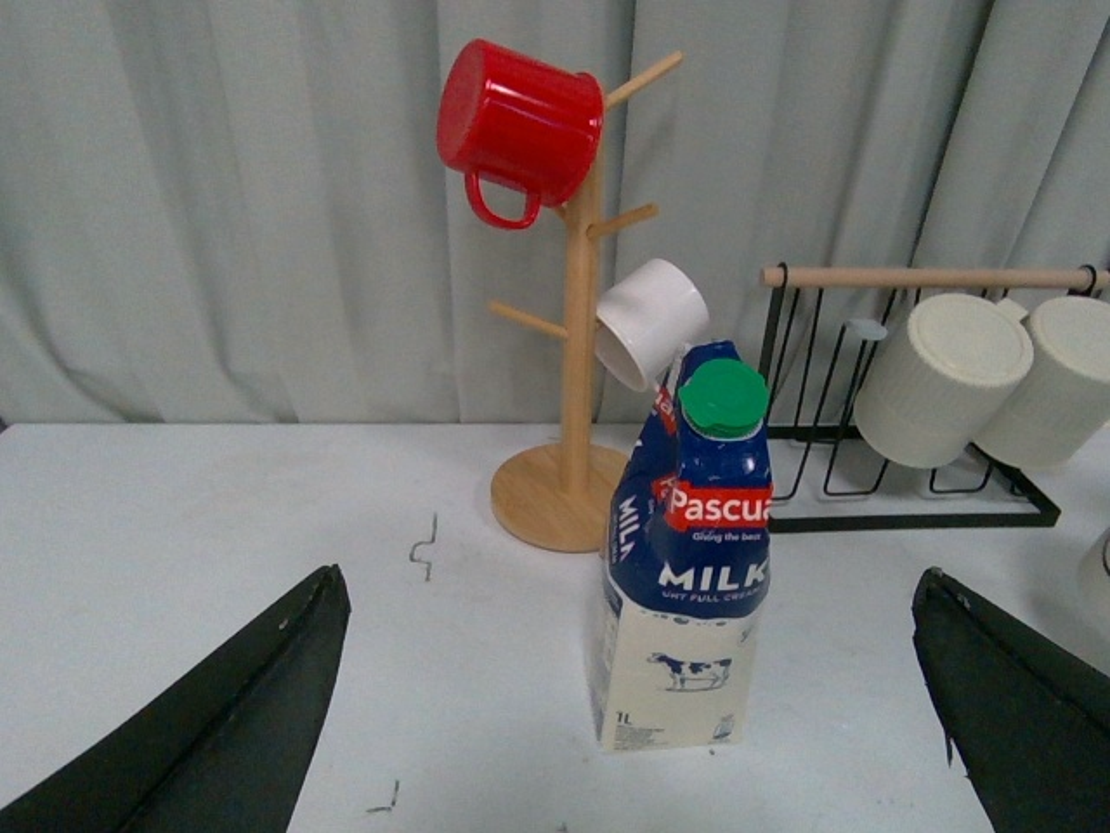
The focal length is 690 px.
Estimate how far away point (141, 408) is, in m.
0.613
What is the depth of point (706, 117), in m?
0.462
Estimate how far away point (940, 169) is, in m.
0.507
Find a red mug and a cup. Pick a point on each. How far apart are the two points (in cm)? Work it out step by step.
Red mug: at (517, 129), depth ≈ 35.3 cm
Cup: at (652, 313), depth ≈ 46.0 cm
Difference in the image plane ≈ 11.4 cm
Depth difference = 46.0 - 35.3 = 10.7 cm
Straight-line distance = √(difference in the image plane² + depth difference²) = √(11.4² + 10.7²) = 15.6 cm
